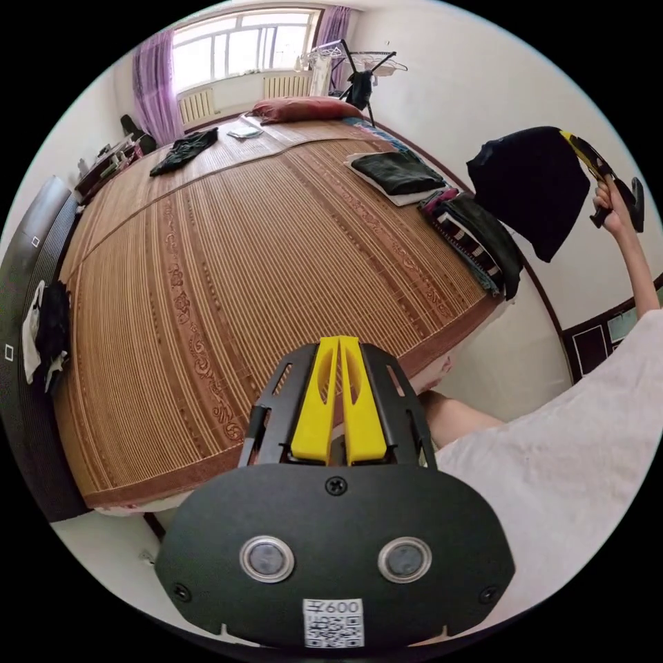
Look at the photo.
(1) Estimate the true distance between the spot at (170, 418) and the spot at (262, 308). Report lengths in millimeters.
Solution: 540
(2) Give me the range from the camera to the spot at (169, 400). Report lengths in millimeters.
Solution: 534
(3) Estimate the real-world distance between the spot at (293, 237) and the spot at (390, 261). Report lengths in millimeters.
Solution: 416
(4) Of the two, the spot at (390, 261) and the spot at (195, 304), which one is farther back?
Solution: spot at (390, 261)
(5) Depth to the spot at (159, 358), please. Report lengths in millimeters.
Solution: 560
